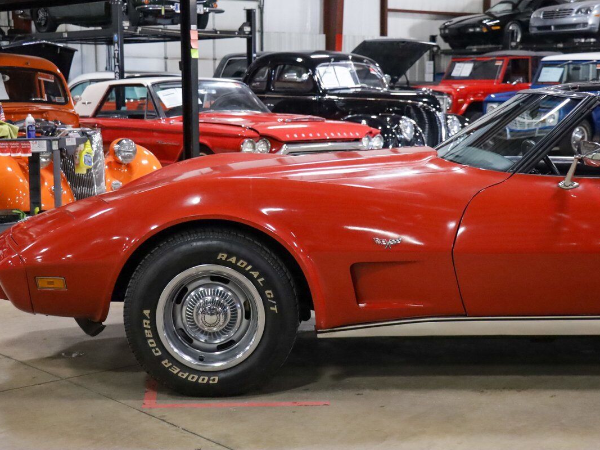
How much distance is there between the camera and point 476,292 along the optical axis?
10.5ft

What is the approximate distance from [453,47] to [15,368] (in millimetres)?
19159

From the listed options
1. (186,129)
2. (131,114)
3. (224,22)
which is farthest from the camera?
(224,22)

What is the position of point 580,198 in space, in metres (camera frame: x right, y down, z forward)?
(1.12, -0.11, 3.23)

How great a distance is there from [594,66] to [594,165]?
11.3 meters

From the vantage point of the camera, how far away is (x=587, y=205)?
3212 mm

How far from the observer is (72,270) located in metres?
3.20

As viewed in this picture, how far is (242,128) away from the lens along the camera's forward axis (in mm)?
7602

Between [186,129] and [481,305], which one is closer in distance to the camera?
[481,305]

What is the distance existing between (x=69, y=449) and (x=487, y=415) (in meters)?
1.57

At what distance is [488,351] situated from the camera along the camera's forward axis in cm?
396

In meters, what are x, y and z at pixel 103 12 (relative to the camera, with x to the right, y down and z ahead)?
(-2.86, -3.10, 11.64)

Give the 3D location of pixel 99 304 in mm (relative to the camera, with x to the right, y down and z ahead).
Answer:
(-817, 322, 3256)

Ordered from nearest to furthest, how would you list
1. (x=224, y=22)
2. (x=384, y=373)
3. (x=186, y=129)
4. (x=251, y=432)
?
1. (x=251, y=432)
2. (x=384, y=373)
3. (x=186, y=129)
4. (x=224, y=22)

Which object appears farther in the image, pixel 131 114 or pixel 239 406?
pixel 131 114

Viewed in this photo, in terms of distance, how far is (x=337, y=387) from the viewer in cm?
344

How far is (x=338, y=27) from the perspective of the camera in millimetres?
23159

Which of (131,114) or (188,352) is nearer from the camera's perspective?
(188,352)

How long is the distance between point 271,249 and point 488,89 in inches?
513

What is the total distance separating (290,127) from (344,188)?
4.48 metres

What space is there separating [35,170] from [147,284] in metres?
3.40

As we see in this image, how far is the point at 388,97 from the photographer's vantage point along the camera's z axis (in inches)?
390

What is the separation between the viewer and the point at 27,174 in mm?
6554
